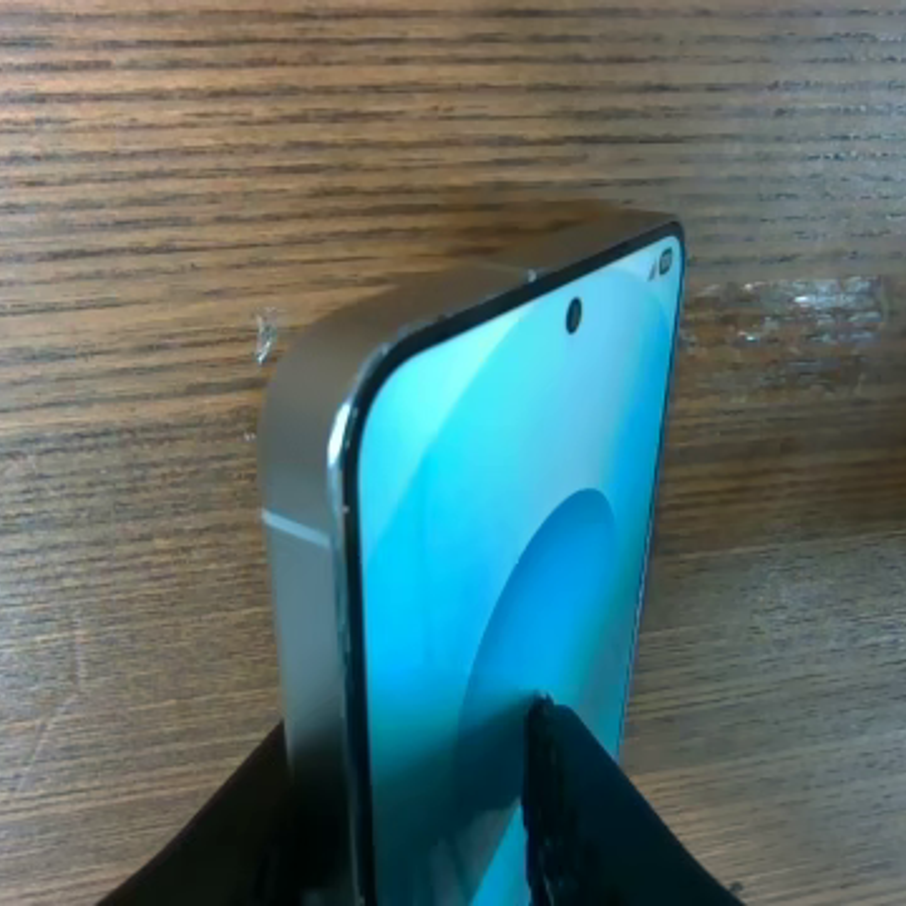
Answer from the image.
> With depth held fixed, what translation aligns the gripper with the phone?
Right by 0.3 centimeters / up by 4.7 centimeters.
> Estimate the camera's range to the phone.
6.4 centimeters.
